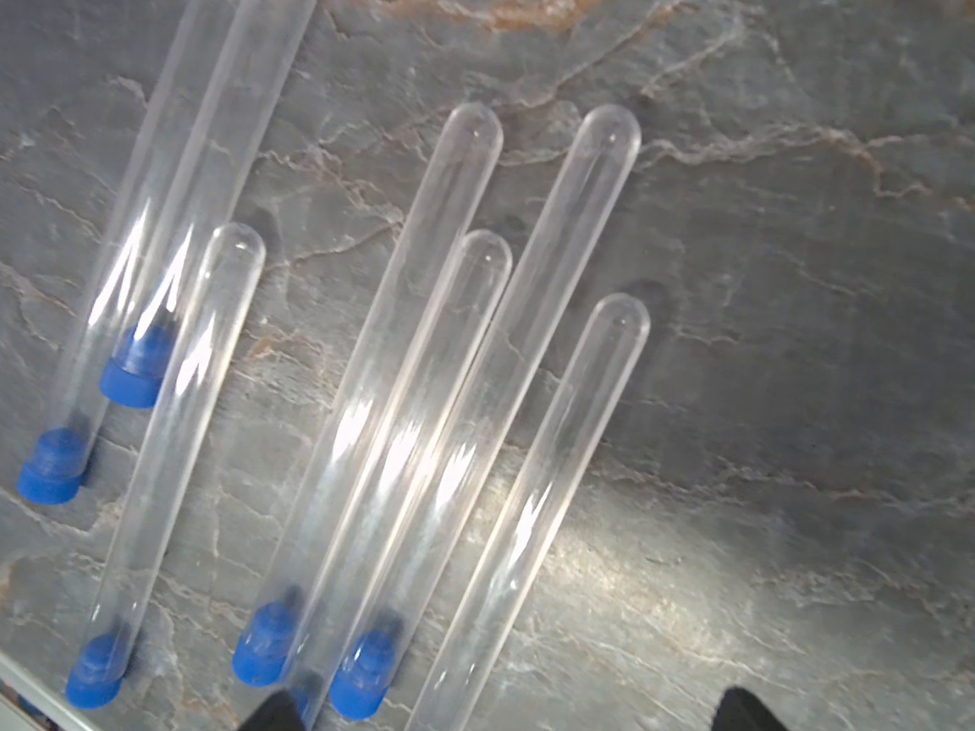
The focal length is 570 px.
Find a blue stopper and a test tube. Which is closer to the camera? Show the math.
Blue stopper: pixel (52, 470), depth ≈ 17.5 cm
Test tube: pixel (616, 329), depth ≈ 13.4 cm
Compare the depths: 13.4 < 17.5
Answer: test tube
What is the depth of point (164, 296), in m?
0.166
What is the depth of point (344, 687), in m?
0.160
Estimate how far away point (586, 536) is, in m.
0.146
